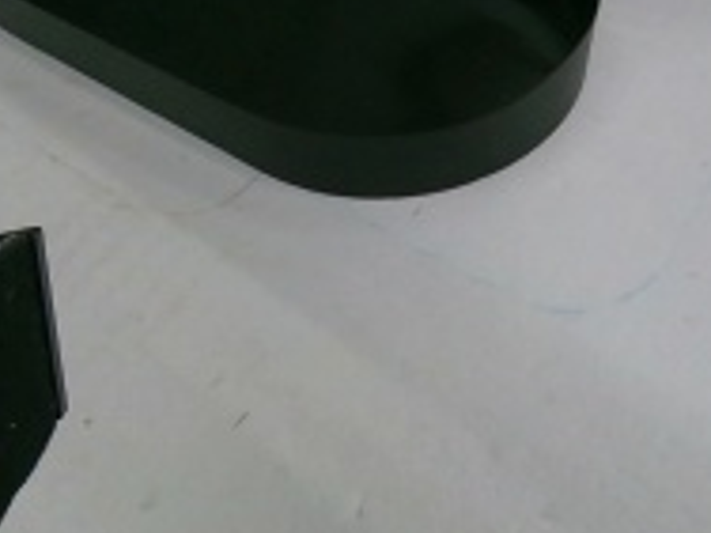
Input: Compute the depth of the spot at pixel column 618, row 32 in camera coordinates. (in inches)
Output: Around 12.3 in.
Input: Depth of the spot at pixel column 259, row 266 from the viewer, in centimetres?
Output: That's 26.3 cm.
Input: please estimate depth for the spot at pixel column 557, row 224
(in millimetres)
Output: About 263 mm from the camera.
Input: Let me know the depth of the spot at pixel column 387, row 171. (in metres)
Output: It's 0.262 m away.
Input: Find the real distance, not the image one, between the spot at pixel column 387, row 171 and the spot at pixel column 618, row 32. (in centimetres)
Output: Close to 12.0 cm.
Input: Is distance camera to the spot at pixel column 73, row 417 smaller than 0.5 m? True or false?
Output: true
